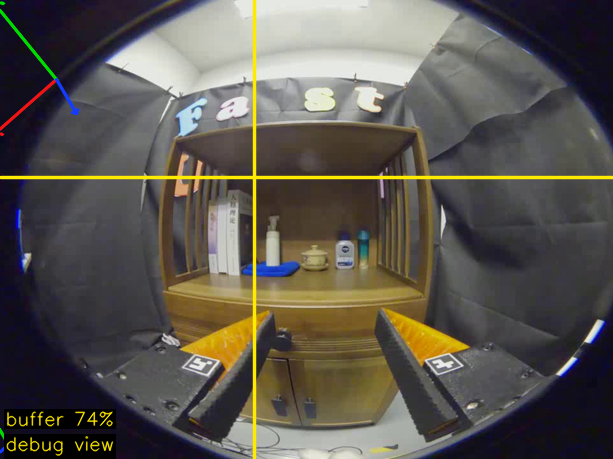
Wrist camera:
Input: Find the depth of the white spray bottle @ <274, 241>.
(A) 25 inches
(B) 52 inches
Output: A
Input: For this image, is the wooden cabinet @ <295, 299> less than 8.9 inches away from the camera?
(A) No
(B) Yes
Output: A
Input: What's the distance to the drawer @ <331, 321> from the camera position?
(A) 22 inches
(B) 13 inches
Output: B
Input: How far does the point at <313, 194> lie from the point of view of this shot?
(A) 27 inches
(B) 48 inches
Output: A
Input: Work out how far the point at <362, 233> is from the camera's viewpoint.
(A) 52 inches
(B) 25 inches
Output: B
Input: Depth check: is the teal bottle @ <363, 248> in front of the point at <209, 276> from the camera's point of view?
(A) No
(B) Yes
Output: A
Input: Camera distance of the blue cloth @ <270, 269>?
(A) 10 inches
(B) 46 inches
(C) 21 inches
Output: C
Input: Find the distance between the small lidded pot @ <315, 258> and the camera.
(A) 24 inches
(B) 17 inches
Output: A
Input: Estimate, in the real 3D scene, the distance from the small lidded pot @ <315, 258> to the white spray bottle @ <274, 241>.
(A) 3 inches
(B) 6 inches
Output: B
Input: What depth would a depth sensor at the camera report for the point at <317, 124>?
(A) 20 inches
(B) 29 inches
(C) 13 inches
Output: C
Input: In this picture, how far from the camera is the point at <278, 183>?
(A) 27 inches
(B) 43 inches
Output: A
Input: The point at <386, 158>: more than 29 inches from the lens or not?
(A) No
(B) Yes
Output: A
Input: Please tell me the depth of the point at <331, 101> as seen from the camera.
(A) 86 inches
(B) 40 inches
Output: B
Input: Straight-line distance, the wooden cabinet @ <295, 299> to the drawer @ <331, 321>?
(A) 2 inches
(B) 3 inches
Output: B
